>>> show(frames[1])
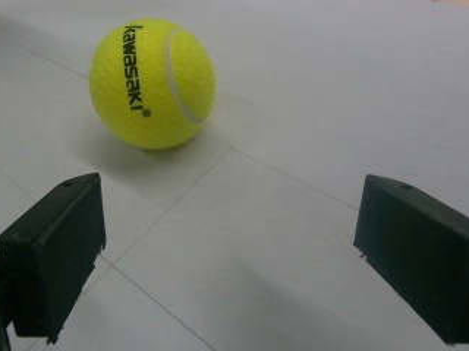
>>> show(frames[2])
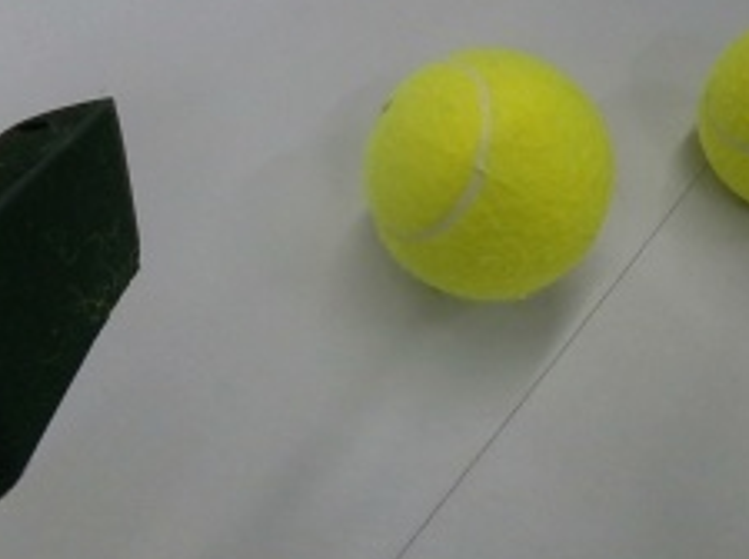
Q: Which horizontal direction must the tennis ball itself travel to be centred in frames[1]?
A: right
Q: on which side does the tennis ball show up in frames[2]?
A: right
